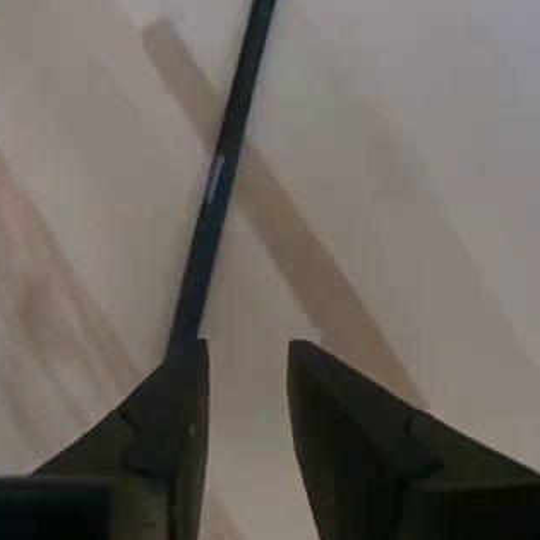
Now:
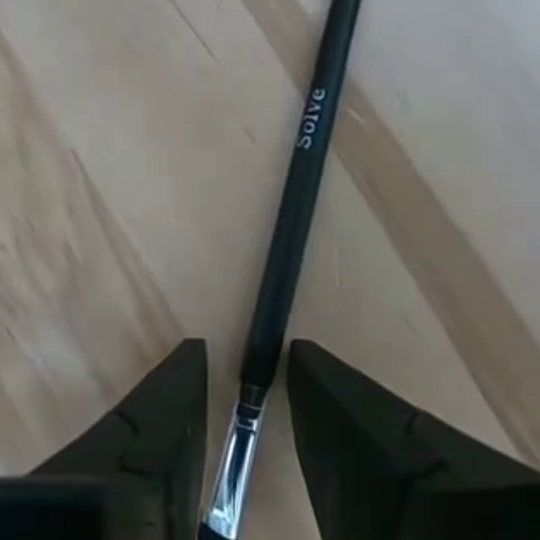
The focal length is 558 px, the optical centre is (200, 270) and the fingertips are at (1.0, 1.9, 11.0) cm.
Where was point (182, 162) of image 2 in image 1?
[117, 210]
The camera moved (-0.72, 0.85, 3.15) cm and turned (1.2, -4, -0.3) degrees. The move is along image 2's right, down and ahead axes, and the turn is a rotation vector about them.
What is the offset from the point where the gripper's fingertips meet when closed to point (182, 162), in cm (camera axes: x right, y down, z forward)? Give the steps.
In image 1: (117, 210)
Lens distortion: small
With the camera's turn undone = (117, 210) rotated by (-1.2, 4, 0.3) degrees = (157, 222)
Disparity in y = 222 − 162 = 60 px
Pixels from centre = 222 − 270 = -48 px
Depth = (focal length × move down − pixels from centre × move ahead) ÷ disparity = (558 × 0.85 − (-48) × 3.15) ÷ 60 = (474.3 − (-151.2)) ÷ 60 = 625.5 ÷ 60 = 10.4 cm
Right of the camera = (x − centre x) × depth ÷ focal length = (182 − 200) × 10.4 ÷ 558 = -0.3 cm
Down from the camera = (y − centre y) × depth ÷ focal length = (162 − 270) × 10.4 ÷ 558 = -2.0 cm
From the fingertips = (right, down, depth) − fingertips = (-0.3, -2.0, 10.4) − (1.0, 1.9, 11.0) = (-1.3, -3.9, -0.6) cm
Would closing now pinch that exact spot? no
